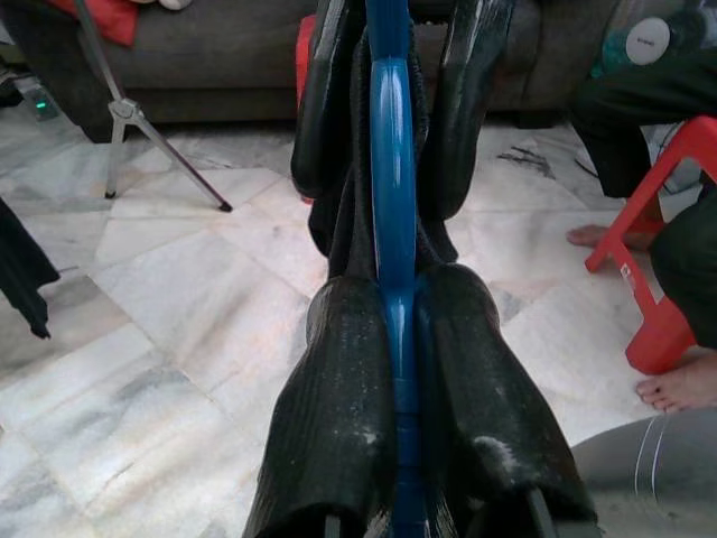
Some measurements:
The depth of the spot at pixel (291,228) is 1.27 m.
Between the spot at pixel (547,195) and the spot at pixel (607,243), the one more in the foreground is the spot at pixel (607,243).
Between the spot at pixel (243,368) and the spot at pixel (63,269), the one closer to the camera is the spot at pixel (243,368).
